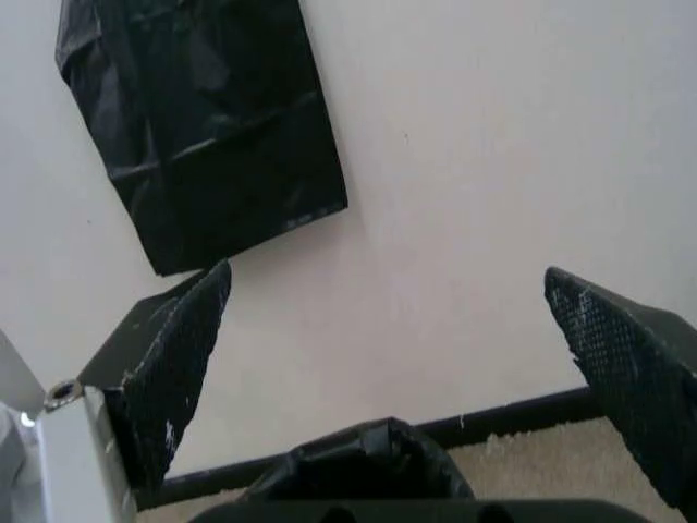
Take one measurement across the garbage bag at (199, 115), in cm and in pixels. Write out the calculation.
Actual size ≈ 30.0 cm
Endpoints: (96, 144), (319, 83)
Size in pixels = √((319 − 96)² + (144 − 83)²) = 231 px
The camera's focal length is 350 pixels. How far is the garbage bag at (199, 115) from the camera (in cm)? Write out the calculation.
Distance from the camera = focal length × actual size / size in pixels = 350 × 30.0 / 231 = 45.5 cm
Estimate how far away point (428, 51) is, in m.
0.429
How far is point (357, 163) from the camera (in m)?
0.489
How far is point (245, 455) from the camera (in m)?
0.738
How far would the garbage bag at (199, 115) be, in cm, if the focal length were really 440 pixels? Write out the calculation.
Distance from the camera = focal length × actual size / size in pixels = 440 × 30.0 / 231 = 57.1 cm
